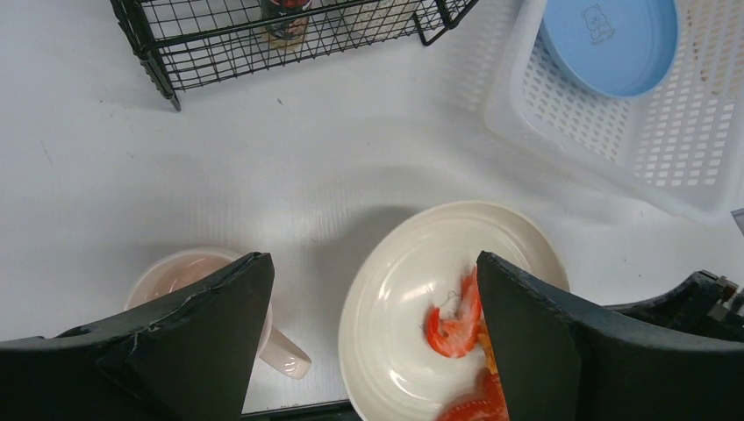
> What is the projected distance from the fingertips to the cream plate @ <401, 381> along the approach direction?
Around 0.4 in
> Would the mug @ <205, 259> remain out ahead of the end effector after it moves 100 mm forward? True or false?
False
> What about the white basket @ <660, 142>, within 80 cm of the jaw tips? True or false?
True
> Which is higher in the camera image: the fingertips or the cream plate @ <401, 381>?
The fingertips
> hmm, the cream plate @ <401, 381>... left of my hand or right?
Right
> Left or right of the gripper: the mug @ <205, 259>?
Left
